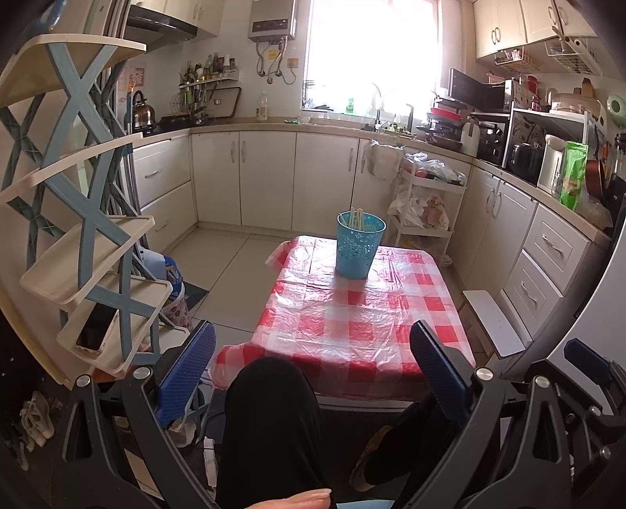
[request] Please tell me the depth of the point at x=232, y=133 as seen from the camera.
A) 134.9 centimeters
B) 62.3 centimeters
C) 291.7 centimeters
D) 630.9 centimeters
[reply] A
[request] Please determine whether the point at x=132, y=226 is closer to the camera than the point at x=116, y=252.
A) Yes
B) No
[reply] B
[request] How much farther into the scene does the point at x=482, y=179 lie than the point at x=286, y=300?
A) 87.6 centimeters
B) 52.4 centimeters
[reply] B
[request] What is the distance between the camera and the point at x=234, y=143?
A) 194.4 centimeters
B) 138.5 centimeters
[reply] B
